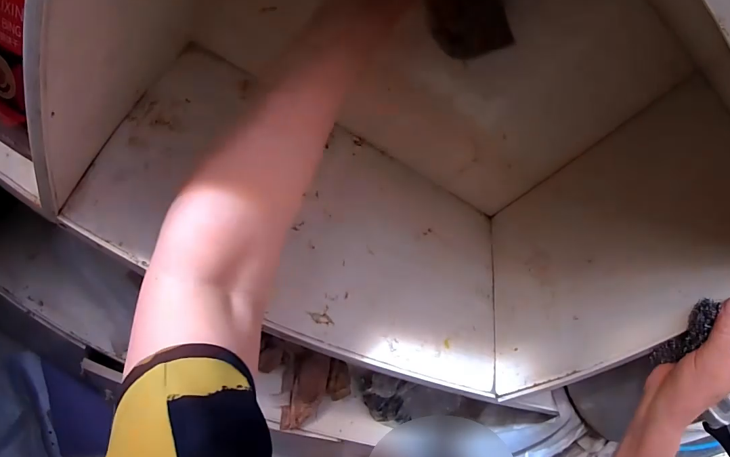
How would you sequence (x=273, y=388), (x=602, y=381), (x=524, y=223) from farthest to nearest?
(x=273, y=388), (x=524, y=223), (x=602, y=381)

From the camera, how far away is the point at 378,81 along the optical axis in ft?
1.431

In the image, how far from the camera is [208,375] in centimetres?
18.3

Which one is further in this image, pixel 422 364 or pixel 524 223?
pixel 524 223

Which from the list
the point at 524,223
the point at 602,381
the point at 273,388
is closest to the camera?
the point at 602,381

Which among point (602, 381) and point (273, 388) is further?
point (273, 388)

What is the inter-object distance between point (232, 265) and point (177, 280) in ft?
0.115

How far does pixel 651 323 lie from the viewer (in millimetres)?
289

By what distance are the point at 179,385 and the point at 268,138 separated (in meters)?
0.144

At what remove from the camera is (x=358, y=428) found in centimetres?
69.8

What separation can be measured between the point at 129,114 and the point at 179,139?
0.061m

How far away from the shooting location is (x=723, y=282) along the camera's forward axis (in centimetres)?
23.9

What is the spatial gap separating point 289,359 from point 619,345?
0.527m

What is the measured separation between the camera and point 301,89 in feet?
0.831

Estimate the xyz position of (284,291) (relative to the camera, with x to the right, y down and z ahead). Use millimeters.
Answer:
(-71, 54, 361)

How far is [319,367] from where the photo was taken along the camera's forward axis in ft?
2.236

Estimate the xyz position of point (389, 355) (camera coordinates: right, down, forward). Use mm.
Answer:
(21, 120, 384)

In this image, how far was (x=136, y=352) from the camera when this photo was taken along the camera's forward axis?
189 millimetres

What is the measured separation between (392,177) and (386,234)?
0.266 feet

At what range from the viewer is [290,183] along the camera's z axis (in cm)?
26.1

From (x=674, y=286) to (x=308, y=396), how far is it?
0.565 meters

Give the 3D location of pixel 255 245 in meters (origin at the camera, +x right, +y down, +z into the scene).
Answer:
(-0.066, 0.010, 0.242)
